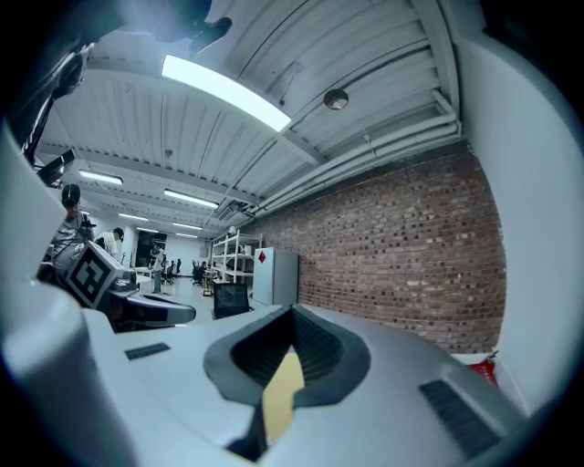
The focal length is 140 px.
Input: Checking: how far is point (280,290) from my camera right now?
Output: Estimated at 188.1 cm.
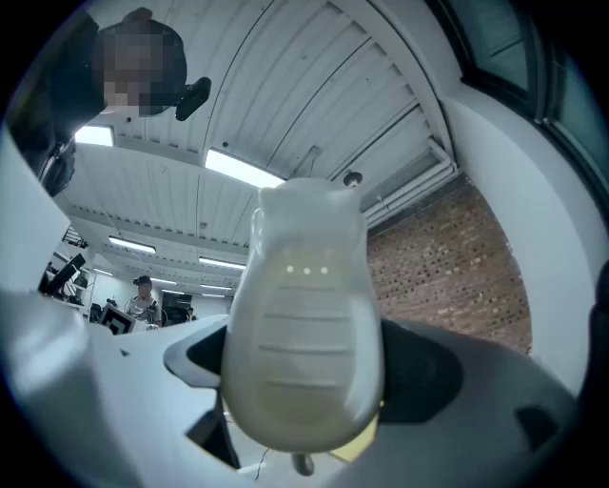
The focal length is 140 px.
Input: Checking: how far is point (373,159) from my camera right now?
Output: Estimated at 147.1 cm.
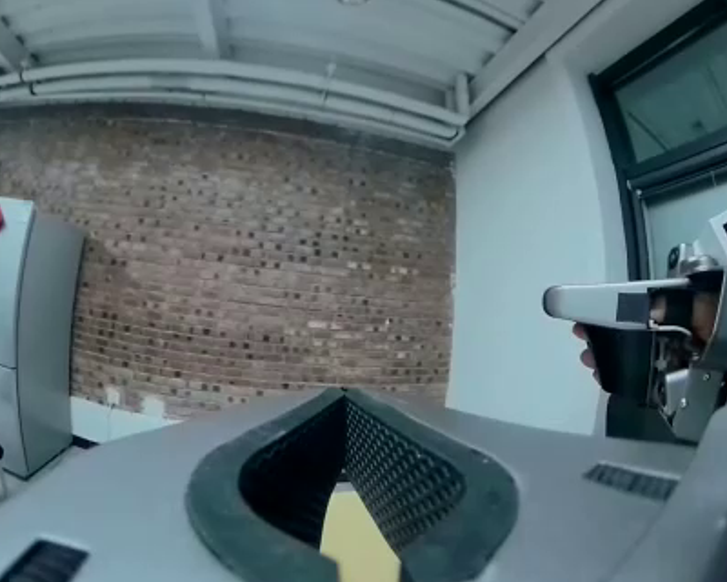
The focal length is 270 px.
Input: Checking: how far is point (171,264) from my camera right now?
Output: Estimated at 143.6 cm.
